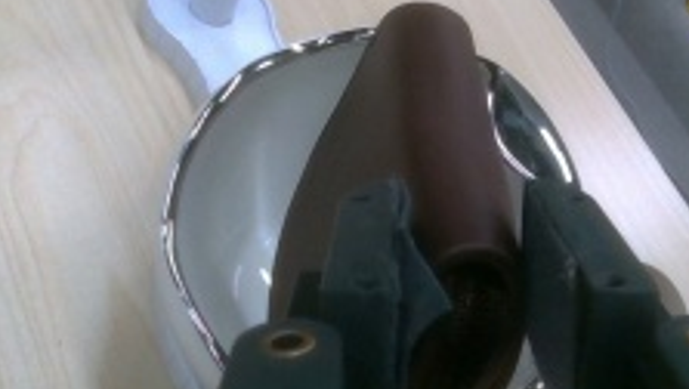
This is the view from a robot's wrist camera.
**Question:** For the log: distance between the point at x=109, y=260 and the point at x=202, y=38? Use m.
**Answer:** Around 0.099 metres

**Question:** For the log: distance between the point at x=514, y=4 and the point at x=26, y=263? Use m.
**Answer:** Around 0.304 metres

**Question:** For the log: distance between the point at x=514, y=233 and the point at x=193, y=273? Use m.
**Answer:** Around 0.103 metres

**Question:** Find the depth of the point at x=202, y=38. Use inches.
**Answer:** Around 11.1 inches

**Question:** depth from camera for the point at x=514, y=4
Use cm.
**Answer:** Around 40.3 centimetres

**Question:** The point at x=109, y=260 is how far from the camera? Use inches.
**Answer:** Around 9.7 inches

